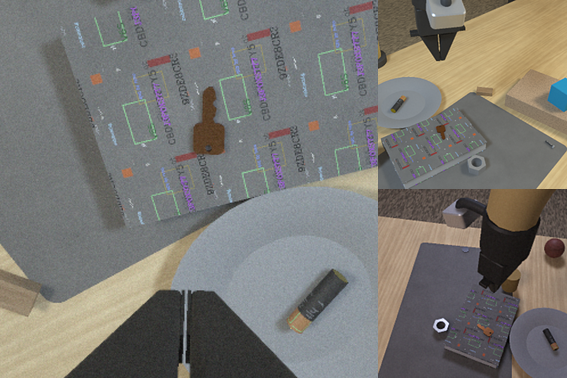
Query: which one closer to camera, the key at (208,127) or the plate at (291,262)?
Result: key
Query: Answer this for the image: the battery at (316,301) closer to the camera than the book at (266,75)?
Result: No
Query: Compare the depth of the block at (5,290) and the surface at (268,126); which is closer to the camera?
Result: surface at (268,126)
Query: How far away does the surface at (121,264) sit from the point where this was shot in millimeters? Roughly is fine. Digits only.
Result: 336
Query: Tell me if the surface at (350,80) is beyond 200mm from the camera.
Result: Yes
Query: Is it the surface at (345,1) or the surface at (270,243) that's closer to the camera?
Result: surface at (345,1)
Query: farther from camera: the surface at (288,283) or the surface at (265,94)?
Result: surface at (288,283)
Query: Distance of the book at (266,75) relative to the battery at (316,301) in millimeters? Roughly is fine. Digits only.
Result: 157
